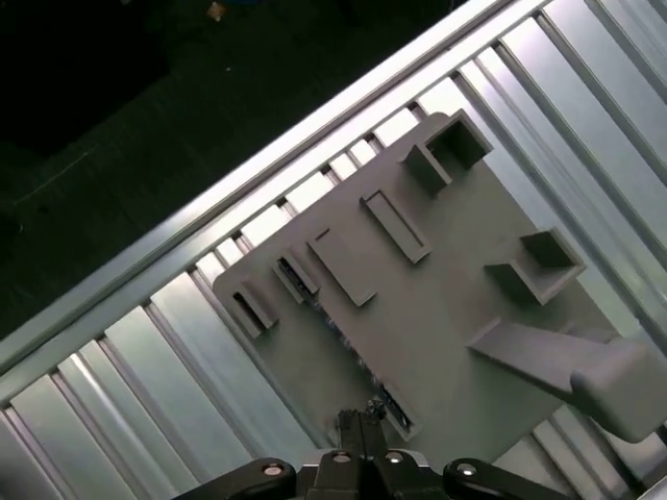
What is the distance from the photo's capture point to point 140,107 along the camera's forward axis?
1131 millimetres

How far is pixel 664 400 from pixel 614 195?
0.20 m

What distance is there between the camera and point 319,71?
3.771 feet

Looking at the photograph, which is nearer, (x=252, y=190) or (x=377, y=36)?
(x=252, y=190)

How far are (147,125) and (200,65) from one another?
224 millimetres

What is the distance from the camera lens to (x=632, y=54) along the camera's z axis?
30.7 centimetres

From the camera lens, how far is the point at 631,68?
1.004ft

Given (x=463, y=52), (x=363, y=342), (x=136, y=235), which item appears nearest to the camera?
(x=363, y=342)

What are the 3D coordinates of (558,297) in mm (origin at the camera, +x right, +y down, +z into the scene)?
(159, 29, 288)

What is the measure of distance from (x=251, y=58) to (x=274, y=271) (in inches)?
41.11

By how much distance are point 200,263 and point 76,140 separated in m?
1.08

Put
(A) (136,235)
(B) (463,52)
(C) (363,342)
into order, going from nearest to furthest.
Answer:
(C) (363,342) → (B) (463,52) → (A) (136,235)

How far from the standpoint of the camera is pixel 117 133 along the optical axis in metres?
1.12

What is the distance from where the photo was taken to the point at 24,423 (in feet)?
0.93

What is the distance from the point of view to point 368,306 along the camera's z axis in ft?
0.94

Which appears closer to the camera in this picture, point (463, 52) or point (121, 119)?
point (463, 52)

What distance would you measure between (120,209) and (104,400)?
0.96m

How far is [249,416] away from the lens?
0.28 meters

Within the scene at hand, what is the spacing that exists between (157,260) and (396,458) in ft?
0.76

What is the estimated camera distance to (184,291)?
0.952 ft

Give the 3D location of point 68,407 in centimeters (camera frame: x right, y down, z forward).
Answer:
(-18.2, 10.5, 28.3)

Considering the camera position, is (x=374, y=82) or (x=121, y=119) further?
(x=121, y=119)

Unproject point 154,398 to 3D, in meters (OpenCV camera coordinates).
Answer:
(-0.123, 0.099, 0.285)
